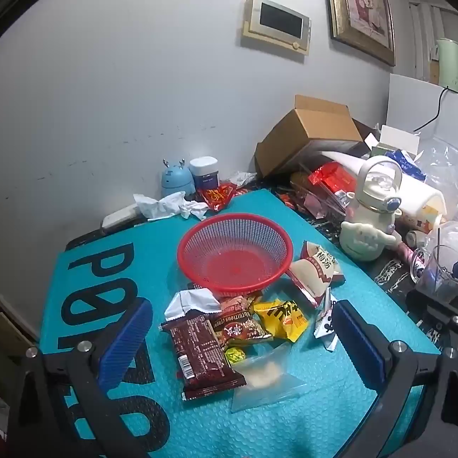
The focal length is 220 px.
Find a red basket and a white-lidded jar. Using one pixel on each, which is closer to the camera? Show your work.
Red basket: pixel (232, 254), depth ≈ 40.3 cm
White-lidded jar: pixel (204, 169), depth ≈ 52.7 cm
Depths: 40.3 < 52.7
Closer: red basket
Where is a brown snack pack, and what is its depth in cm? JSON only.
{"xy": [208, 374], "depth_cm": 18.6}
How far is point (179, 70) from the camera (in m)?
0.403
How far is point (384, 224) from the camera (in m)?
0.307
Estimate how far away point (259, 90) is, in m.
0.523
